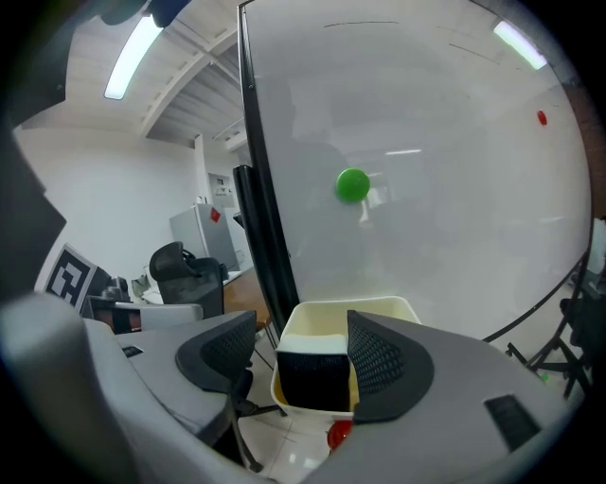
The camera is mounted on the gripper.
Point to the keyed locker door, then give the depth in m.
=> not in this picture
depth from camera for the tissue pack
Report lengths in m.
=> not in this picture
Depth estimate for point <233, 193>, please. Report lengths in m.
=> 2.79 m
